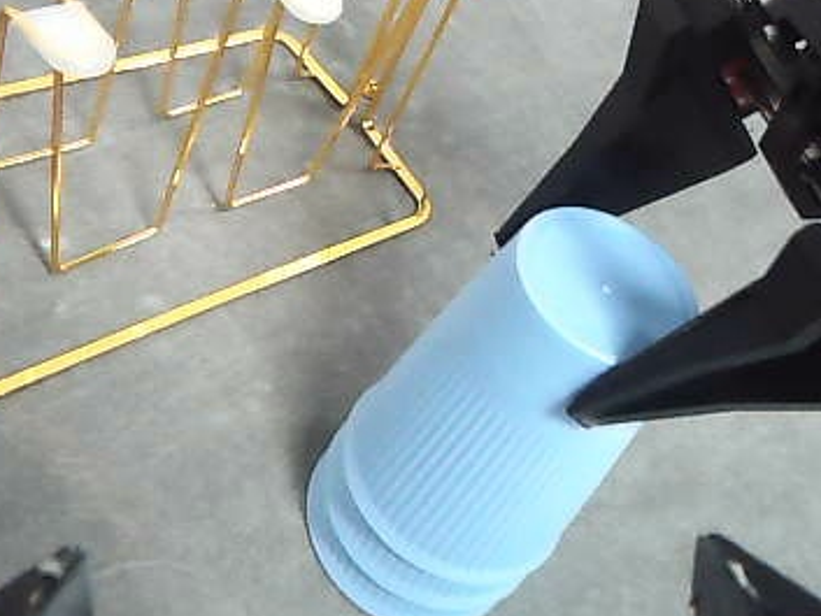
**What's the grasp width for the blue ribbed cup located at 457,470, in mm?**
Roughly 68 mm

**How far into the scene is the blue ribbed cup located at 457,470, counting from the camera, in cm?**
Roughly 30.7 cm

